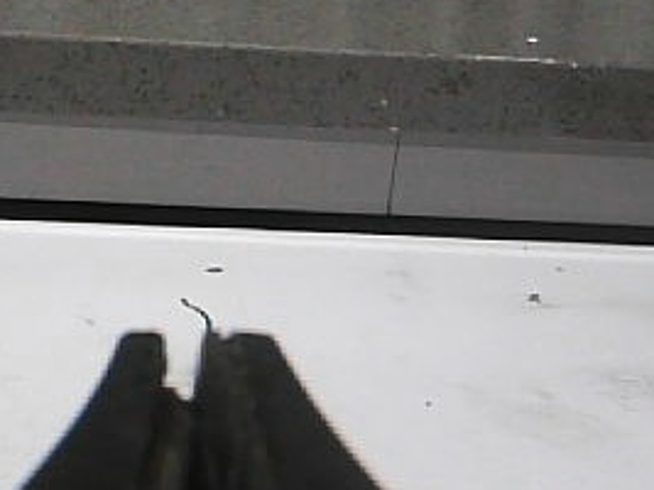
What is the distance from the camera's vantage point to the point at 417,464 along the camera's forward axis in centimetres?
44.3

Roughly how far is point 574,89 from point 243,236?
172 mm

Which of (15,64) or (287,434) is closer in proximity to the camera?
(287,434)

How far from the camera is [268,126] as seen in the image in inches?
23.02

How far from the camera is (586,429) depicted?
1.555 ft

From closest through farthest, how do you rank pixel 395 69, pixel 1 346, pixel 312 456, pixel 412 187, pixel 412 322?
pixel 312 456 → pixel 1 346 → pixel 412 322 → pixel 395 69 → pixel 412 187

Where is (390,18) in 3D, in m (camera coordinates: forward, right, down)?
(0.620, 0.033, -0.117)

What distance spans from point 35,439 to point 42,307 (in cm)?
9.5

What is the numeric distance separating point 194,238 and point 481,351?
151 millimetres

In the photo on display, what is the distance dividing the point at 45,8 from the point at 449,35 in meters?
0.202

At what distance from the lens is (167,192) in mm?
596

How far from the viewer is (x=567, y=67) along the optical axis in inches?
22.59

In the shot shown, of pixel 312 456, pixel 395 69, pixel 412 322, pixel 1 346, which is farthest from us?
pixel 395 69

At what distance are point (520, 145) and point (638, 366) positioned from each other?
0.419 feet

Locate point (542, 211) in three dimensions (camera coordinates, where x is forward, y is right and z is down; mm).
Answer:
(624, 108, -17)

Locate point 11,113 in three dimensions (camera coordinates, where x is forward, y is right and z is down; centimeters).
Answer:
(56.0, -15.1, -6.2)

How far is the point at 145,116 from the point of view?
56.9 cm

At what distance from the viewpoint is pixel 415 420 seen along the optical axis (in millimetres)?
466

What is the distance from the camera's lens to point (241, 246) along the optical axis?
582 millimetres

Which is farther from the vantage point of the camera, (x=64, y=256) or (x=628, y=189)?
(x=628, y=189)

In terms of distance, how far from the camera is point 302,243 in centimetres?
59.1

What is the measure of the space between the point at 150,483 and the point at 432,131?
499mm

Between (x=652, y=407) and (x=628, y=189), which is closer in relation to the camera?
(x=652, y=407)
